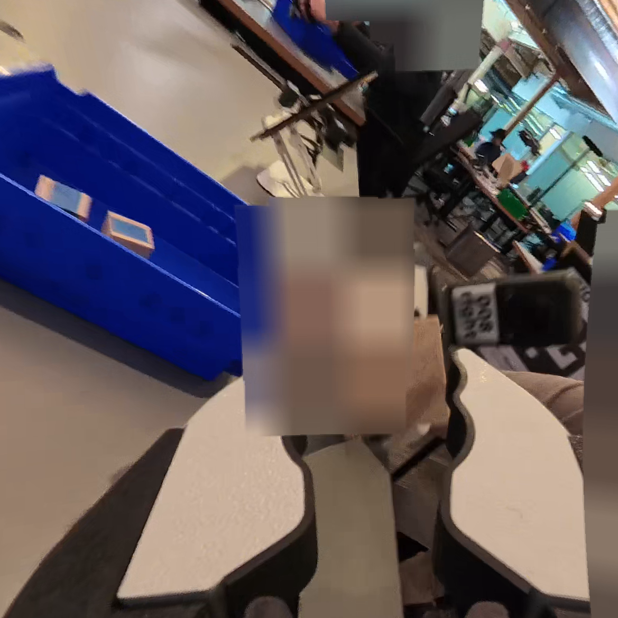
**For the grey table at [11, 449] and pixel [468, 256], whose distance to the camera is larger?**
Pixel [468, 256].

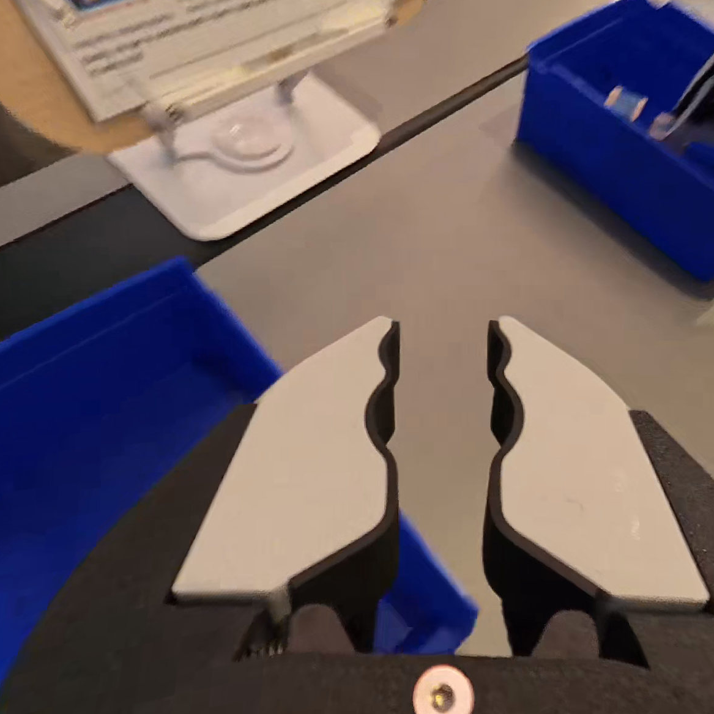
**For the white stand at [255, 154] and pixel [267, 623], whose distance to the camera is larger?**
The white stand at [255, 154].

